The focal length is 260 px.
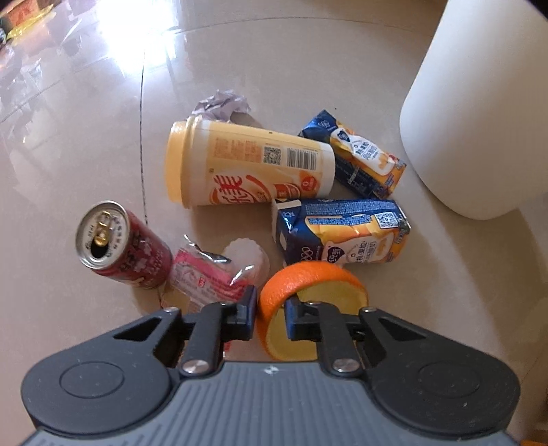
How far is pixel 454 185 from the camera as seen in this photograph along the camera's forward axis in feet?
0.733

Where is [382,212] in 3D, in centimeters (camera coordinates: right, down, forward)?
(9.2, -1.8, 20.2)

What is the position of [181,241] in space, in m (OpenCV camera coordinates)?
(-0.087, 0.006, 0.234)

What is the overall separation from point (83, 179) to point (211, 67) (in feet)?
0.790

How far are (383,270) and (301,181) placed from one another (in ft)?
0.392

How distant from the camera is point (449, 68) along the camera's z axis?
15.3 cm

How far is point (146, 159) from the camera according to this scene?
260mm

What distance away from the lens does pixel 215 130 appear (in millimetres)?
185

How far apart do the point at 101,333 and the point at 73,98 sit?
386 millimetres

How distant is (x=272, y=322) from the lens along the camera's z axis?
129 mm

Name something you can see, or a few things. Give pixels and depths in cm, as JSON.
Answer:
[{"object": "orange peel", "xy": [291, 281], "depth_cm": 12.9}]

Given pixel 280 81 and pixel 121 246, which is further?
pixel 280 81

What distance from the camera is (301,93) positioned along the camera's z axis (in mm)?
307

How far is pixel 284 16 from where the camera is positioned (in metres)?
0.397

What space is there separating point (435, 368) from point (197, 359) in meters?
0.067

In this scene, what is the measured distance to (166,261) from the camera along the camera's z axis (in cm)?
20.3

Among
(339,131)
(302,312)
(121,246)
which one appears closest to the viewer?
(302,312)

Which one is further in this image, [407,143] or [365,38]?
[365,38]
